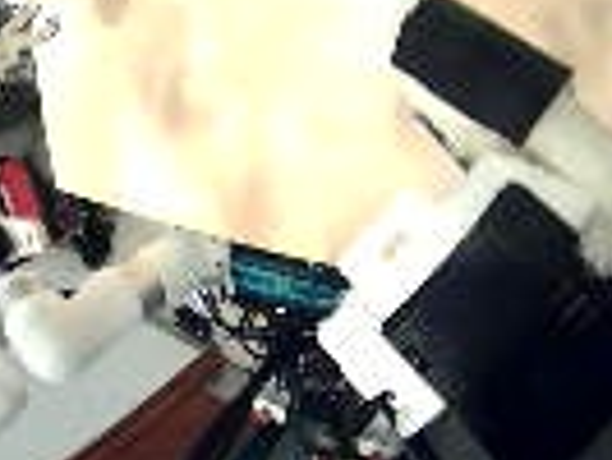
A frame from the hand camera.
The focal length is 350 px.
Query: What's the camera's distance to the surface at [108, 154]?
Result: roughly 53.3 cm
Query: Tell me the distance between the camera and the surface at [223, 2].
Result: roughly 33.0 cm
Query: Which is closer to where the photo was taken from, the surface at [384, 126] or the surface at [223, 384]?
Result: the surface at [384, 126]
